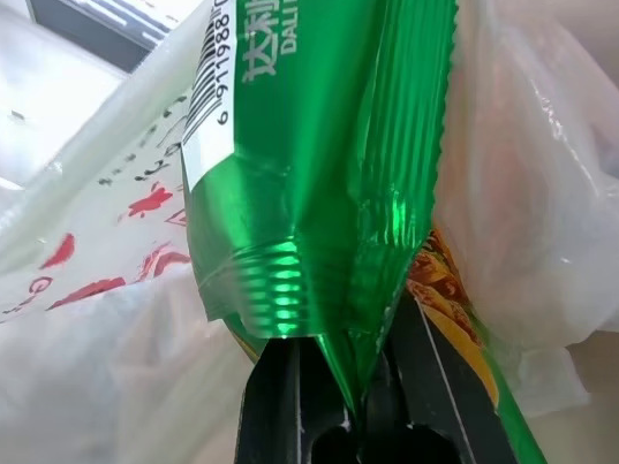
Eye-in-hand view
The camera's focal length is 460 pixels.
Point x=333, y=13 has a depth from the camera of 74 mm.
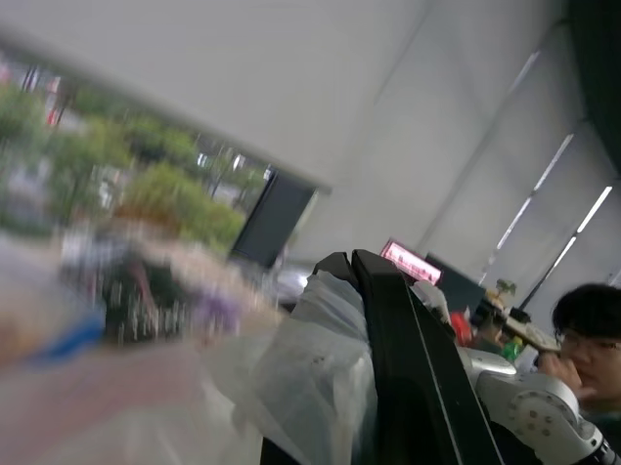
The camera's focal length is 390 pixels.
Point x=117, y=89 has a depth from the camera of 839 mm.
